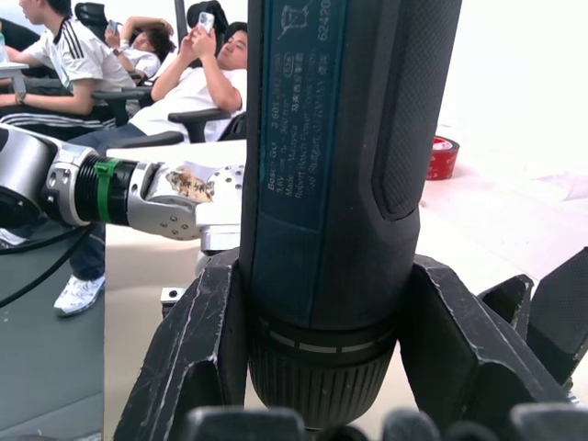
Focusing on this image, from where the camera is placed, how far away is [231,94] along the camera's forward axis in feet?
4.526

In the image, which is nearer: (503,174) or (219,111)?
(503,174)

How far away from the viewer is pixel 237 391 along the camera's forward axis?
68 millimetres

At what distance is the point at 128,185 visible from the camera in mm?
279

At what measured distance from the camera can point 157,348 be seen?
0.060 metres

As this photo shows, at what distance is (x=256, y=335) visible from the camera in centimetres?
8.0

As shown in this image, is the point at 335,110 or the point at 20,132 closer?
the point at 335,110

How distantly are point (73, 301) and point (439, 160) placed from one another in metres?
1.228

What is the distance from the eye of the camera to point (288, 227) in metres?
0.064

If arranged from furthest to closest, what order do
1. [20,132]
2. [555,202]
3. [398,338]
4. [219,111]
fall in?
1. [219,111]
2. [555,202]
3. [20,132]
4. [398,338]

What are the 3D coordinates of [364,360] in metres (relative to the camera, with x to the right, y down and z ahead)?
(0.014, 0.030, 0.075)

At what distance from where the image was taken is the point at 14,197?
0.855 ft

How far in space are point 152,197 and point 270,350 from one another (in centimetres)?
22.7

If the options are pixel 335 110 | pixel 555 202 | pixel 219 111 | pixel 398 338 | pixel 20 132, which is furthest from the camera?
pixel 219 111

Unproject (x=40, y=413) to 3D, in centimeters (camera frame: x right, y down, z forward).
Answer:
(-64.1, 49.4, 88.9)

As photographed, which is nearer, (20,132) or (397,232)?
(397,232)

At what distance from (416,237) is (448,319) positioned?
16 mm

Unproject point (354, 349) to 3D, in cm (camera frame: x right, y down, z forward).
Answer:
(1.2, 2.7, 7.3)

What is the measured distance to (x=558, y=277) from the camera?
0.515 ft

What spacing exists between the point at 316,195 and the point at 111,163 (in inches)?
10.79

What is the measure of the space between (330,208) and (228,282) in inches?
1.03

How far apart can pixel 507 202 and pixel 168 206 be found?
0.467 meters

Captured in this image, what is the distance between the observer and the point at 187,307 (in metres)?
0.066
